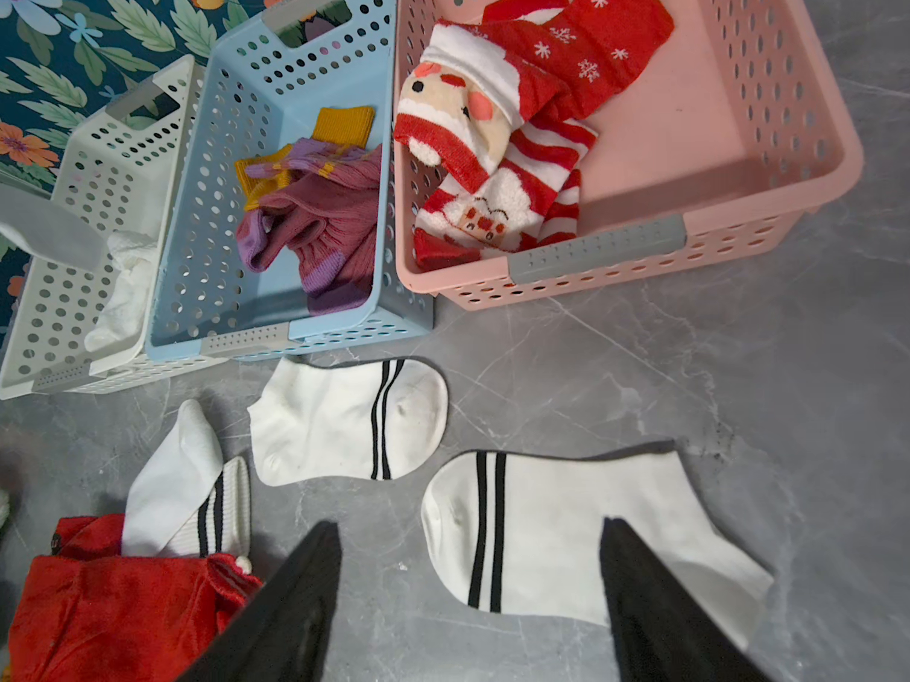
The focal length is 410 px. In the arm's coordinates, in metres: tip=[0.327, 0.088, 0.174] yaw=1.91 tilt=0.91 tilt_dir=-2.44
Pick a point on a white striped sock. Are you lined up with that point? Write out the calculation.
White striped sock: pixel (549, 522)
Where the gripper would land if lowered straight down: (577, 505)
Offset right in the picture: about -0.017 m
Offset up in the picture: about -0.010 m
Picture right, in the arm's axes = (cos(yaw), sin(yaw)) = (cos(1.91), sin(1.91)) = (-0.333, 0.943)
Picture up, in the arm's axes = (-sin(yaw), cos(yaw)) = (-0.943, -0.333)
Move = offset right * picture right + offset up * picture up = -0.017 * (-0.333, 0.943) + (-0.010) * (-0.943, -0.333) = (0.015, -0.013) m
Target = tip + move = (0.327, 0.088) + (0.015, -0.013) = (0.342, 0.075) m
Distance to move = sqrt(0.015^2 + (-0.013)^2) = 0.01985 m
Lined up (within 0.02 m)? 0.01985 < 0.02, so yes
